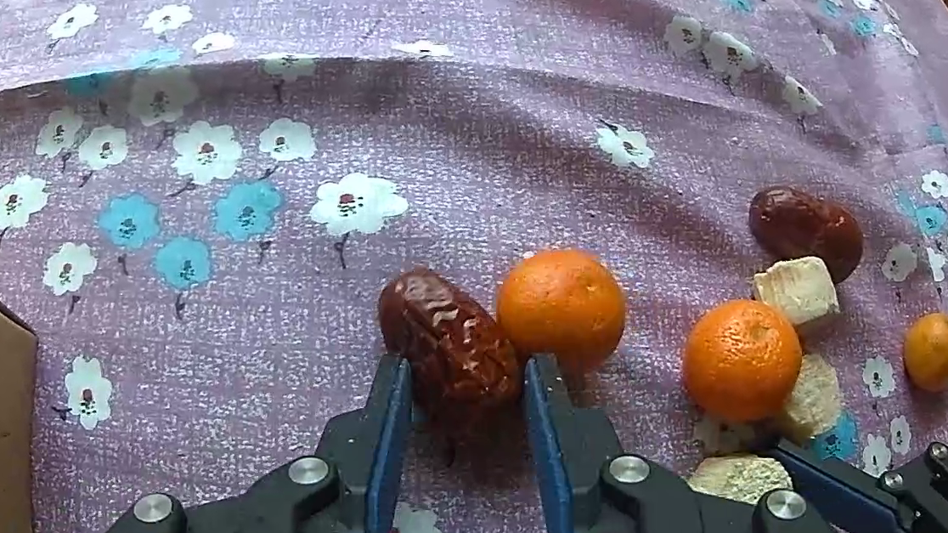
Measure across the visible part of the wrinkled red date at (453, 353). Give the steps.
True size: about 4.1 cm
Endpoints: (406, 272), (487, 412)
Size in the image = sqrt((487 - 406)^2 + (412 - 272)^2) = 162 px
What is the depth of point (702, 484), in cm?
11.9
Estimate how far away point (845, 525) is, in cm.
11.0
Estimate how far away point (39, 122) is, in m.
0.15
